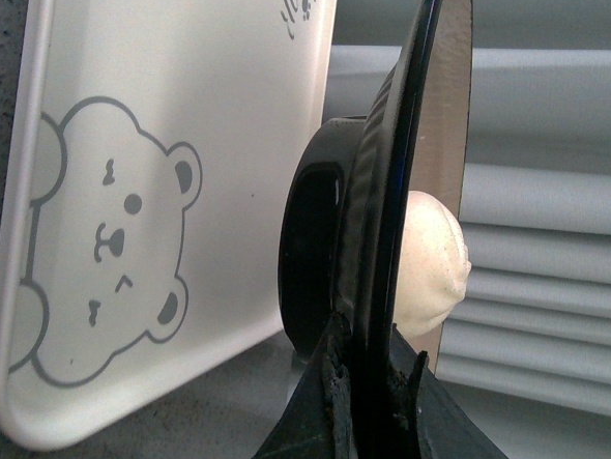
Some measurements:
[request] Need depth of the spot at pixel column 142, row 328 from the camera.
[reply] About 19.1 centimeters.
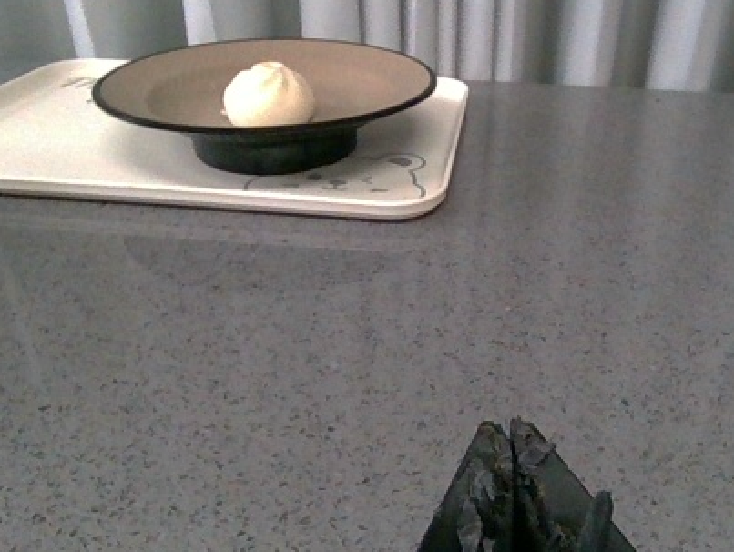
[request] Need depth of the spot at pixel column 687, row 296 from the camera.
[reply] About 34.4 centimeters.
